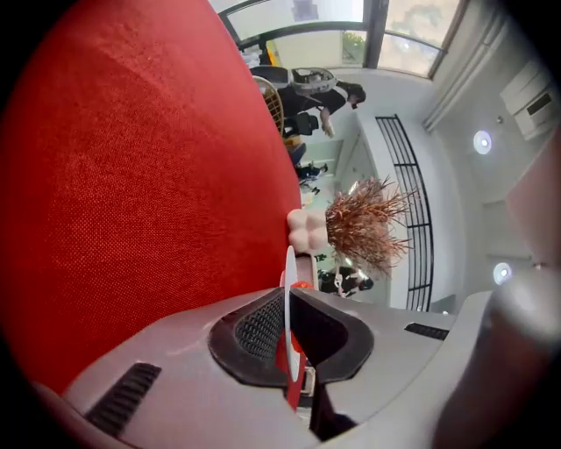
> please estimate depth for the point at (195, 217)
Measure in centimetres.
In this image, the depth of the point at (195, 217) is roughly 6.8 centimetres.
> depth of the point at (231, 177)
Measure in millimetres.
The distance between the lens and the point at (231, 177) is 107 millimetres.
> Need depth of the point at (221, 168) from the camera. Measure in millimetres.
Seen from the camera, the point at (221, 168) lies at a depth of 94 millimetres.
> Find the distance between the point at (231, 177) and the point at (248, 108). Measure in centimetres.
Measured point to point, the point at (231, 177) and the point at (248, 108) are 12.1 centimetres apart.
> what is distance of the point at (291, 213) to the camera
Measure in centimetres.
The range from the camera to the point at (291, 213) is 27.6 centimetres.
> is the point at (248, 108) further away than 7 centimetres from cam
yes
